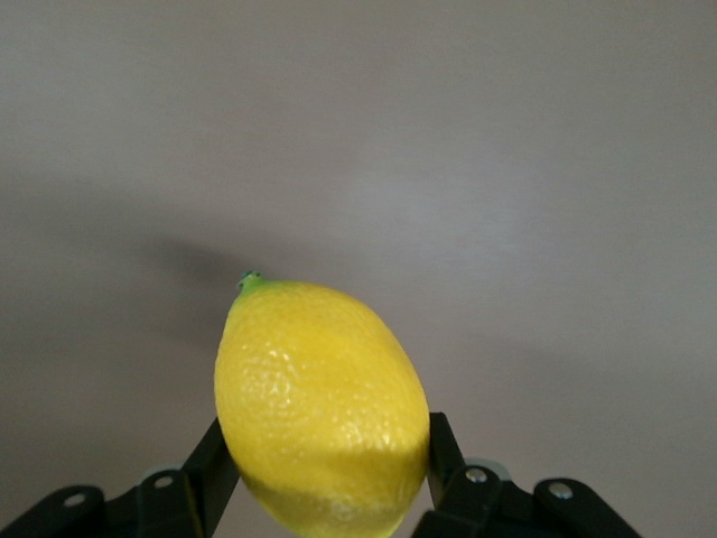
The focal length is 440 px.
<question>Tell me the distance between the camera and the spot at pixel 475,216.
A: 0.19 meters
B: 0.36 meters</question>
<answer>B</answer>
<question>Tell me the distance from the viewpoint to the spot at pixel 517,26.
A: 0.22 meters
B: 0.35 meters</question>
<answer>B</answer>
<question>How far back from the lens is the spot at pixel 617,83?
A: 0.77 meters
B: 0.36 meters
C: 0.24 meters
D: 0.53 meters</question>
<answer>B</answer>
